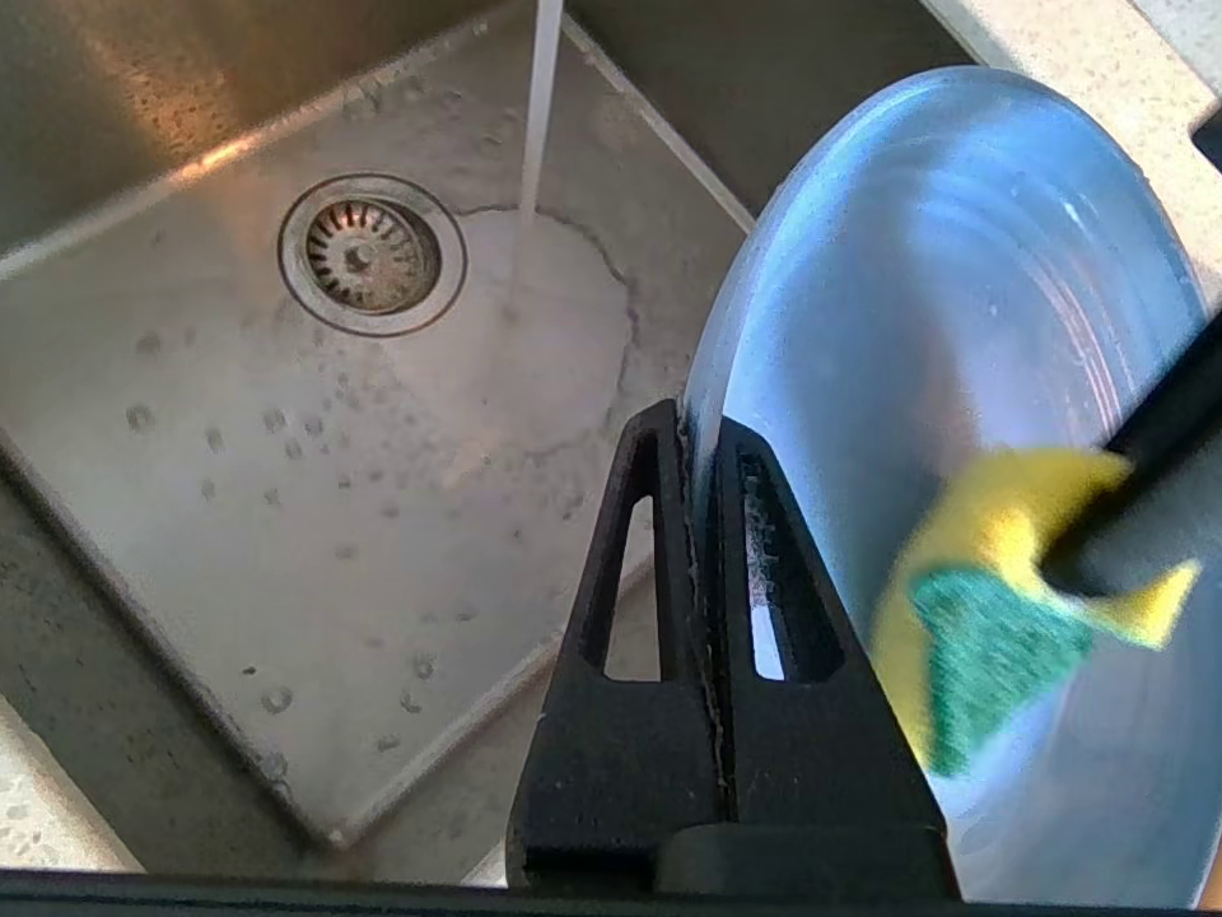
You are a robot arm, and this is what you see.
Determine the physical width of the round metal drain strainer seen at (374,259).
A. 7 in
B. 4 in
B
